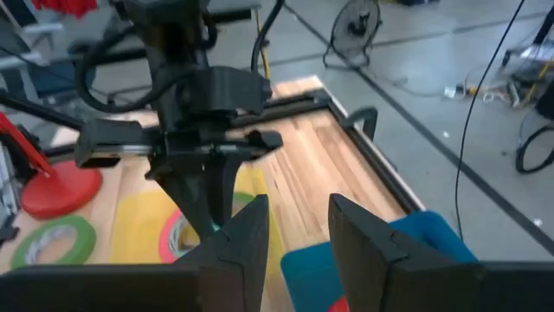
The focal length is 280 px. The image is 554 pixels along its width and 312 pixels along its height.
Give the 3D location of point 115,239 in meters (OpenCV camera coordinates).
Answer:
(-0.258, 0.132, 0.453)

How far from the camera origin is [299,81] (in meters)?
0.861

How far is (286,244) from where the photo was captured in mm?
478

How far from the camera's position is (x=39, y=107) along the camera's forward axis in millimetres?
559

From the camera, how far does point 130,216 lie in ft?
1.624

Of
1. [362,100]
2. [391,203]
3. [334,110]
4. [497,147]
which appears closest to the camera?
[391,203]

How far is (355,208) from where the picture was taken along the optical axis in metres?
0.090

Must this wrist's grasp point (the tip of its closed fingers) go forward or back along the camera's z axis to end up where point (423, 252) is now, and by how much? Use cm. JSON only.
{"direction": "back", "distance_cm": 4.6}

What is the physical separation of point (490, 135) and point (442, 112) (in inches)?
14.02

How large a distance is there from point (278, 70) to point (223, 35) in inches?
46.93

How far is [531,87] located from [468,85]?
0.408m

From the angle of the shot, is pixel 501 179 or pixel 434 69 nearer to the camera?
pixel 501 179

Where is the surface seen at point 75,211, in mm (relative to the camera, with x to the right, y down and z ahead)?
(-400, 106, 560)

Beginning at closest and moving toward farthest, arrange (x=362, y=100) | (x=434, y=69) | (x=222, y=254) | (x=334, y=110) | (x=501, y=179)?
(x=222, y=254), (x=334, y=110), (x=501, y=179), (x=362, y=100), (x=434, y=69)

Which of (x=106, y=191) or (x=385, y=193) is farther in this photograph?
(x=106, y=191)

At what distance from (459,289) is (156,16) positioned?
0.230 metres

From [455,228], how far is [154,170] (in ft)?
5.268

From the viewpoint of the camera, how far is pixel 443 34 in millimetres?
3157

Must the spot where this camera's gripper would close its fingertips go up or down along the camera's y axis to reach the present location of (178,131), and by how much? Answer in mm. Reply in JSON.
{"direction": "up", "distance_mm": 40}

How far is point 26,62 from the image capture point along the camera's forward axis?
167.6cm

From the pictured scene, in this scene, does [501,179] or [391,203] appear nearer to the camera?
[391,203]

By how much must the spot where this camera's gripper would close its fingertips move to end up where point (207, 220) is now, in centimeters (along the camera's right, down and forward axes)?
(-6.7, 3.4, 12.6)

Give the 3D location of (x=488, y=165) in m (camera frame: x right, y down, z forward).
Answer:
(1.311, 0.043, 1.702)

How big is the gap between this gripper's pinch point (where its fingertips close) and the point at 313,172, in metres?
0.492

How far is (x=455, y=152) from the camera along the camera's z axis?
5.908 ft

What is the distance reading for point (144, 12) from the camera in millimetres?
198

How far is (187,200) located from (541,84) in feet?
9.641
